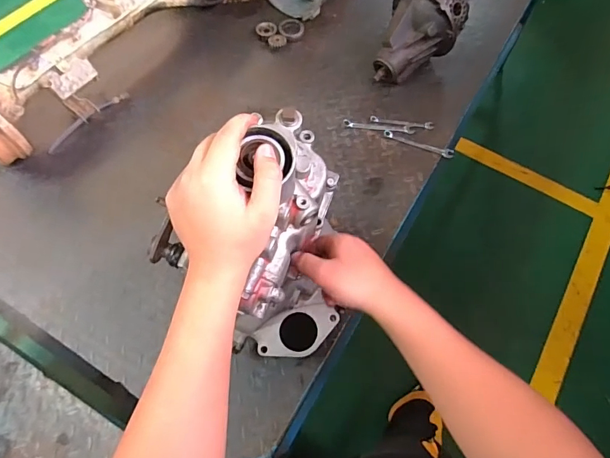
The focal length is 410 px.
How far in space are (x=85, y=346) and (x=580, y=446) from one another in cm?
81.1

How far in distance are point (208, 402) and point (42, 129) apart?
3.092ft

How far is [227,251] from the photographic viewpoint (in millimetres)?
342

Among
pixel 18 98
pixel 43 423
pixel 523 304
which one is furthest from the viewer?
pixel 523 304

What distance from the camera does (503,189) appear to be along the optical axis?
1807 mm

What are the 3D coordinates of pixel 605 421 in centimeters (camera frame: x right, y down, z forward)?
(116.4, 74.5, 154.0)

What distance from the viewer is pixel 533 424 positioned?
331mm

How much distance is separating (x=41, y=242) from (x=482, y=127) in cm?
177.8

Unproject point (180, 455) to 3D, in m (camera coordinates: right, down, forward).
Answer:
(-0.092, 0.168, 0.317)

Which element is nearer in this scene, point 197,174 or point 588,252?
point 197,174

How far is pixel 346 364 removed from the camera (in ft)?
4.639

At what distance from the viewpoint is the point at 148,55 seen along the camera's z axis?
3.868ft

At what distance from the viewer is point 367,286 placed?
0.413 metres

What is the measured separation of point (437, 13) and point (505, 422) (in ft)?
3.134

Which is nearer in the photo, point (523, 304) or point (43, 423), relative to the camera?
point (43, 423)

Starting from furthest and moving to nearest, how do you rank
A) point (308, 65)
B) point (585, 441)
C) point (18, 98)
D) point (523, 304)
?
point (523, 304) → point (308, 65) → point (18, 98) → point (585, 441)

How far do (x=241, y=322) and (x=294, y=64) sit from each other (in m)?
0.764

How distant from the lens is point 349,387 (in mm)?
1394

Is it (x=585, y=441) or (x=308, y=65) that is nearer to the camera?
(x=585, y=441)

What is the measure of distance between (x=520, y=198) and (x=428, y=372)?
1662mm

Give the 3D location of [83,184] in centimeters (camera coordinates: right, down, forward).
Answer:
(-52.9, -10.8, 102.6)

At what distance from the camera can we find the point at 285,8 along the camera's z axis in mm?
1278

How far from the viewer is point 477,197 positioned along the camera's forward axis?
1.842 metres
